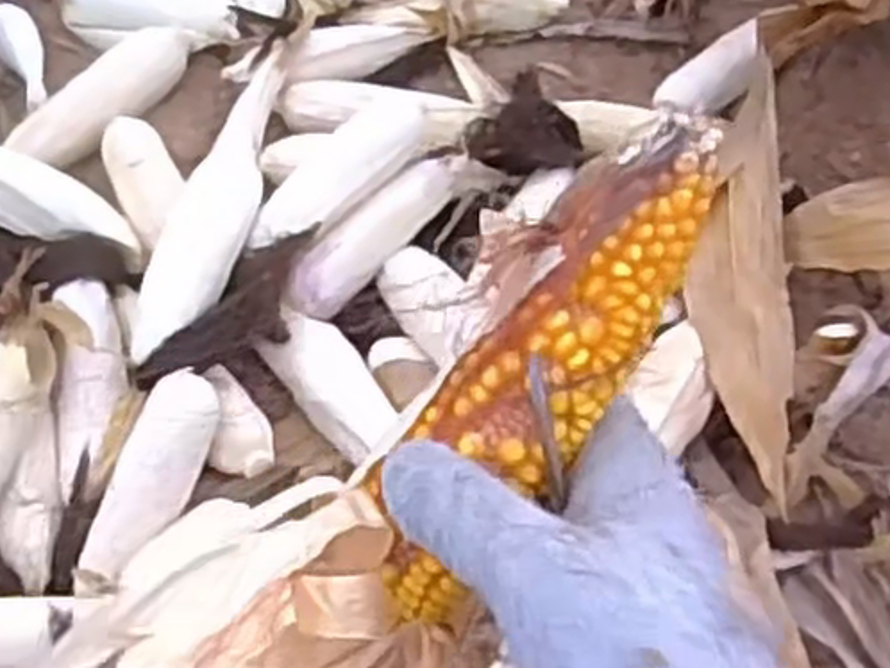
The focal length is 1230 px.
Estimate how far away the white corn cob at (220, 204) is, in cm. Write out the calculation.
Edge pixels: (287, 43), (138, 365)
Actual size ≈ 28.5 cm
Size in pixels = √((287 - 138)² + (365 - 43)²) = 355 px
Depth = focal length × actual size / size in pixels = 1230 × 28.5 / 355 = 98.7 cm
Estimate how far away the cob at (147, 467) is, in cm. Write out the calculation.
Edge pixels: (185, 369), (85, 592)
Actual size ≈ 16.7 cm
Size in pixels = √((185 - 85)² + (592 - 369)²) = 244 px
Depth = focal length × actual size / size in pixels = 1230 × 16.7 / 244 = 84.2 cm
